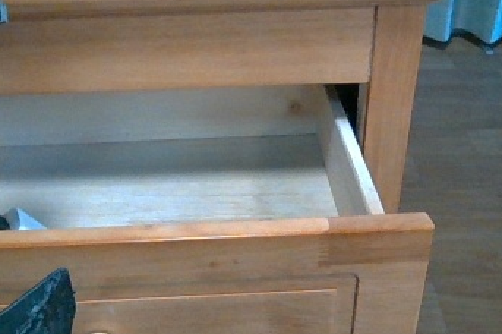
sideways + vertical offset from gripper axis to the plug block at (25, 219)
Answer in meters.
left: 0.182 / down: 0.193

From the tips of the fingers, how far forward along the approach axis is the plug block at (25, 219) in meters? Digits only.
0.277

